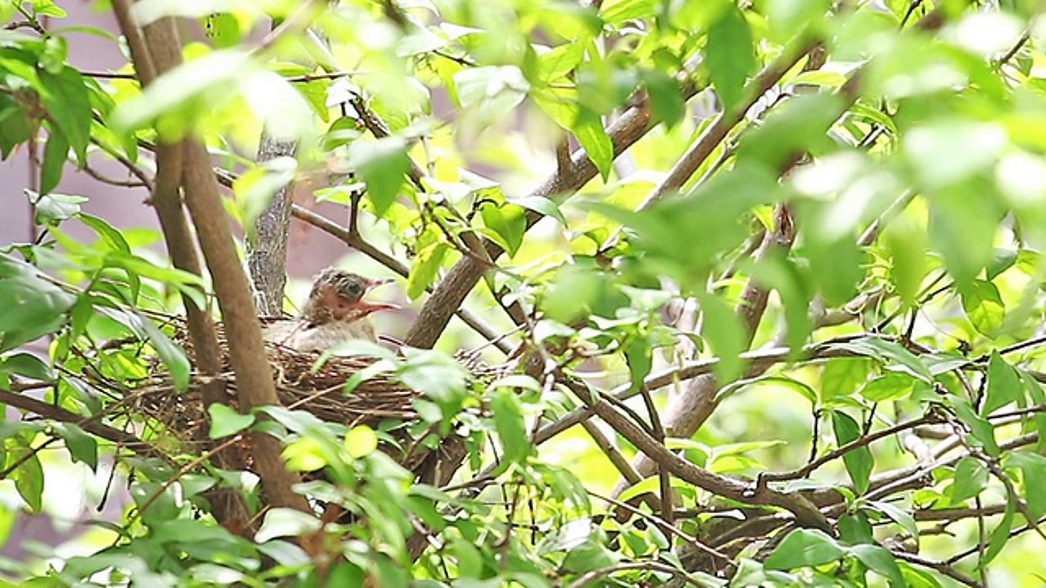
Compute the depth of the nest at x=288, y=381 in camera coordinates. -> 0.858 m.
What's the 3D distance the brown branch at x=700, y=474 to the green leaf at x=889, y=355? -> 0.101 m.
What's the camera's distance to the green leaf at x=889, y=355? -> 0.752 m.
